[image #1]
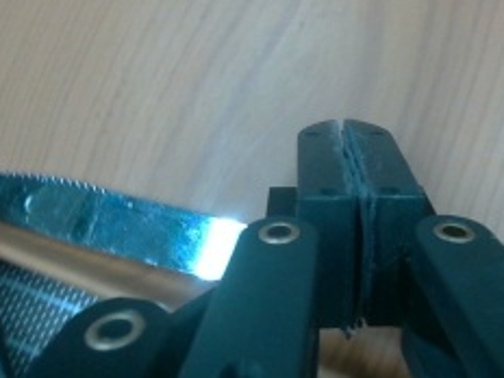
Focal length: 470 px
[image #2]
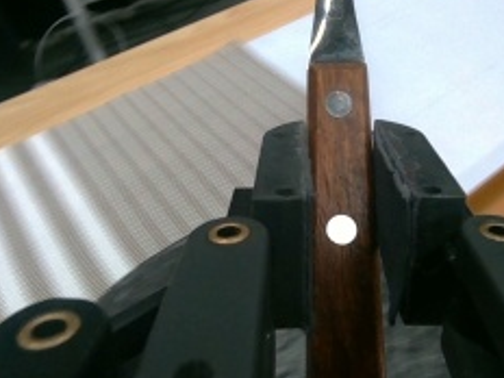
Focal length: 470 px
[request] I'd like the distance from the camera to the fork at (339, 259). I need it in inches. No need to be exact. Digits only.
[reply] 4
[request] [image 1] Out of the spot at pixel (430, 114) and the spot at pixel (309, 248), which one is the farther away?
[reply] spot at pixel (430, 114)
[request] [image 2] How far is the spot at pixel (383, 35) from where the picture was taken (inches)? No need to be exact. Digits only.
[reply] 14
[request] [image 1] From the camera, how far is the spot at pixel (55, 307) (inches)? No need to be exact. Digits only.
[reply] 5
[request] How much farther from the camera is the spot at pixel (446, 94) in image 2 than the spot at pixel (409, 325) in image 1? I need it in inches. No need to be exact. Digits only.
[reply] 8
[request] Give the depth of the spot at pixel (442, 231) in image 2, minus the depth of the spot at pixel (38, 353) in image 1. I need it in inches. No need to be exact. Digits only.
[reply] -2
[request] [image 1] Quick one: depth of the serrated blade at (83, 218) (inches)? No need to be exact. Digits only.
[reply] 5
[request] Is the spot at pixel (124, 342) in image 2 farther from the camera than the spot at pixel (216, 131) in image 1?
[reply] No.
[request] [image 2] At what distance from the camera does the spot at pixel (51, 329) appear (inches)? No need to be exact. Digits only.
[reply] 3
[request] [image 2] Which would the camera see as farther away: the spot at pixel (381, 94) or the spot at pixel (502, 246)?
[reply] spot at pixel (381, 94)
